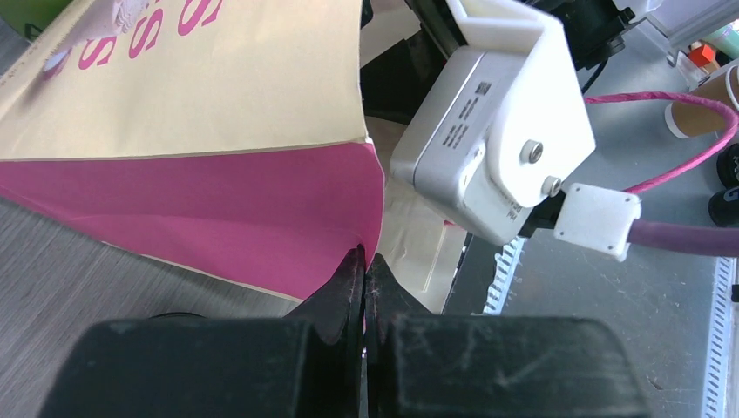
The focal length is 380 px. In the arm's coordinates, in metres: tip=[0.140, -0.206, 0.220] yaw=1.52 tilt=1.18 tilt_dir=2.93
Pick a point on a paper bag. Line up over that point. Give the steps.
Paper bag: pixel (232, 104)
Where the gripper would land: (363, 256)
Offset right in the picture ~ -0.053 m
Offset up in the picture ~ 0.037 m
Picture right, in the arm's axes = (cos(yaw), sin(yaw)) = (cos(1.52), sin(1.52)) = (0.051, 0.999)
Picture up, in the arm's axes = (-sin(yaw), cos(yaw)) = (-0.999, 0.051)
Move = offset right * picture right + offset up * picture up = -0.053 * (0.051, 0.999) + 0.037 * (-0.999, 0.051) = (-0.040, -0.051) m
Target = tip + move = (0.140, -0.206) + (-0.040, -0.051) = (0.100, -0.257) m
Length of the move = sqrt((-0.040)**2 + (-0.051)**2) = 0.065 m
Lined up already (within 0.02 m)? 0.065 >= 0.02, so no
